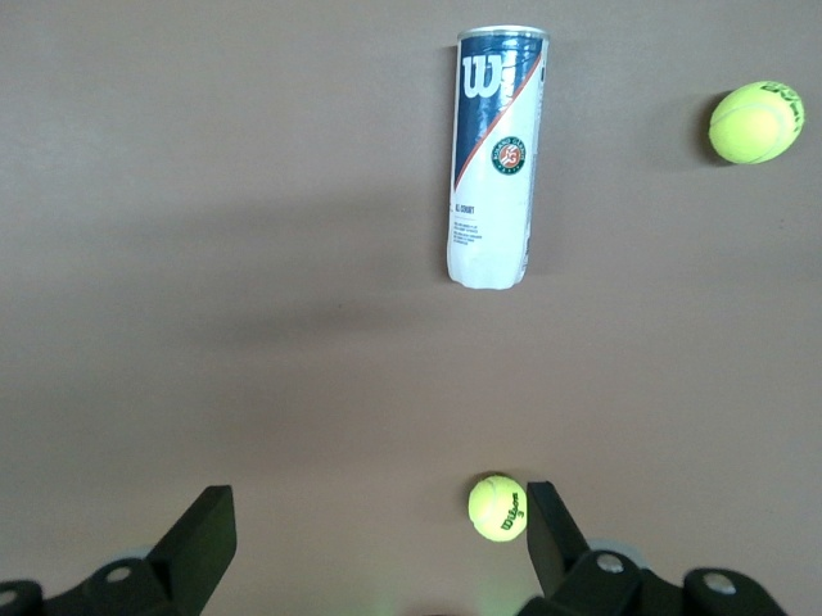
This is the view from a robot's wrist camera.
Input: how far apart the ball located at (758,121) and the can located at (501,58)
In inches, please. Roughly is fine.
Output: about 9 in
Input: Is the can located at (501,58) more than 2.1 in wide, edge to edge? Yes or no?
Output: yes
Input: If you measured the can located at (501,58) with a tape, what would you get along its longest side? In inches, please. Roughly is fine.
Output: about 8 in
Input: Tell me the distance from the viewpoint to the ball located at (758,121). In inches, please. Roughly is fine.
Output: about 16 in
